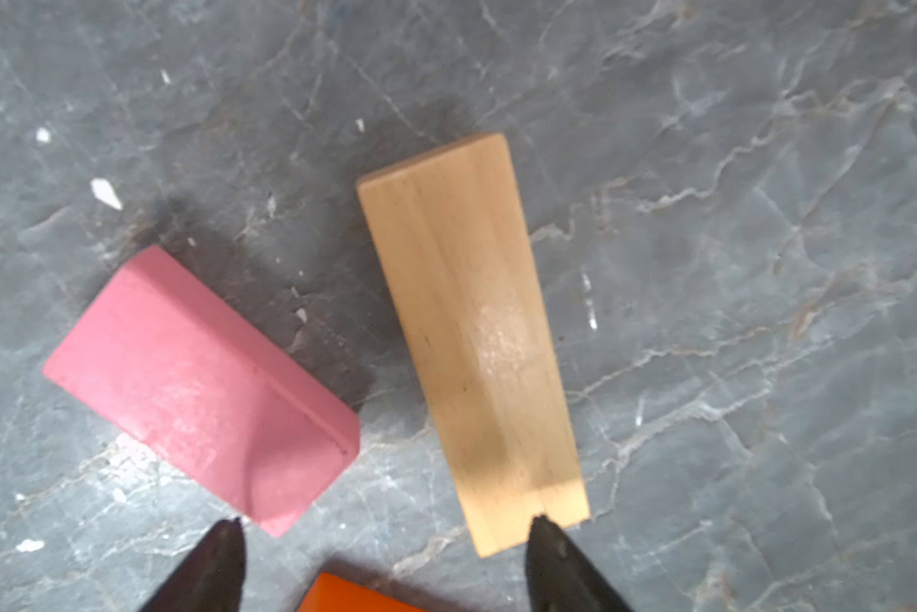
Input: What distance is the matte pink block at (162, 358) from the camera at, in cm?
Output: Close to 9 cm.
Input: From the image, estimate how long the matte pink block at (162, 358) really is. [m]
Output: Probably 0.06 m.
